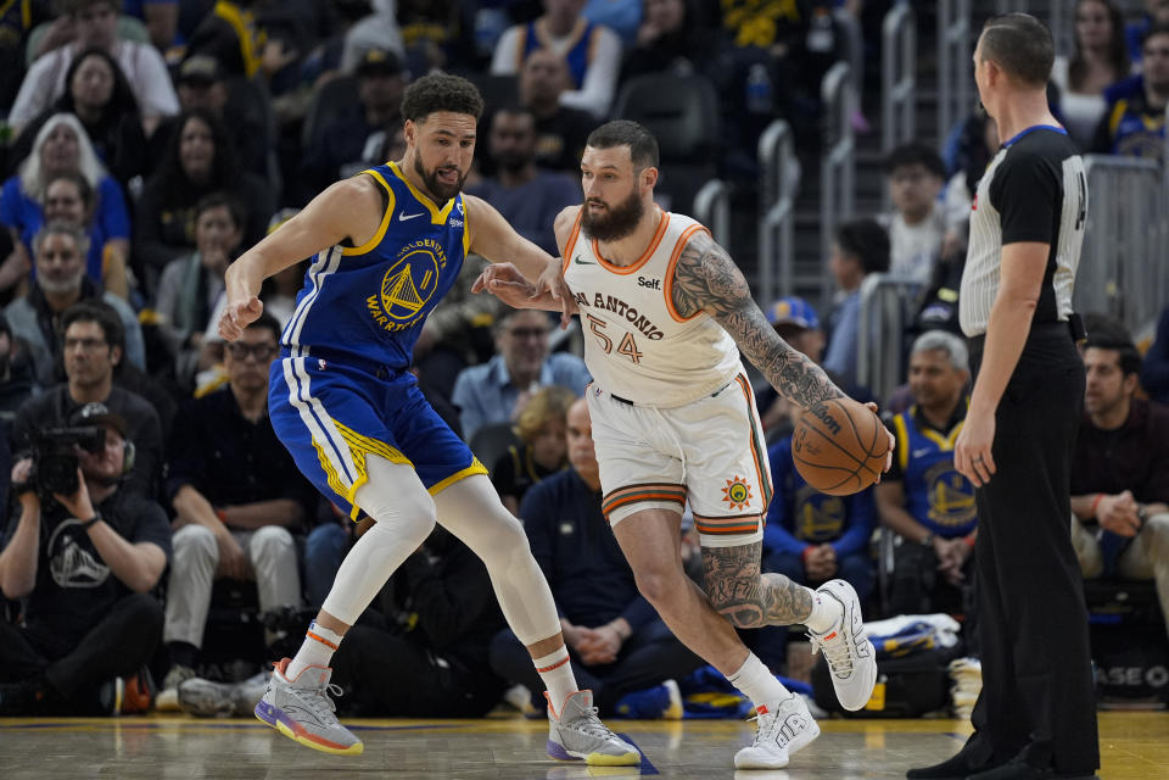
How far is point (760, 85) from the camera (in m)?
24.77
